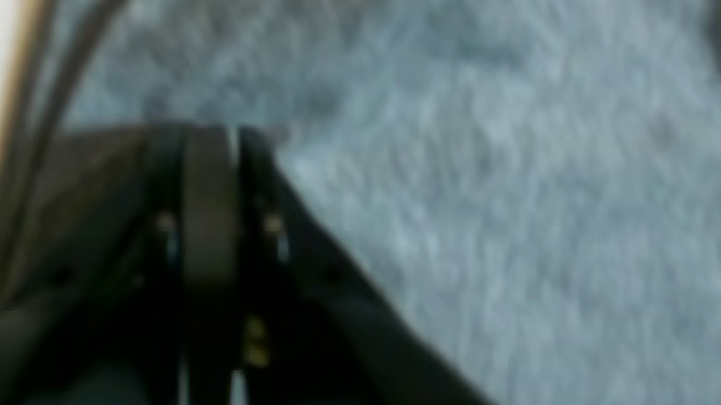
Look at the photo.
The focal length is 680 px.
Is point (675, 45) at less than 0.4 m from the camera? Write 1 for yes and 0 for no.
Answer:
1
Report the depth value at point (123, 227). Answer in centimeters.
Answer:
9.1 cm
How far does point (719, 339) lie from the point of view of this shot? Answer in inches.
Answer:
7.6 in
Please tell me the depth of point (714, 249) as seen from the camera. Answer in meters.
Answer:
0.192 m
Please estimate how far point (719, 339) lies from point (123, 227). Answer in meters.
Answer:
0.160 m
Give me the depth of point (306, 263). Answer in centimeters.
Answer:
9.0 cm
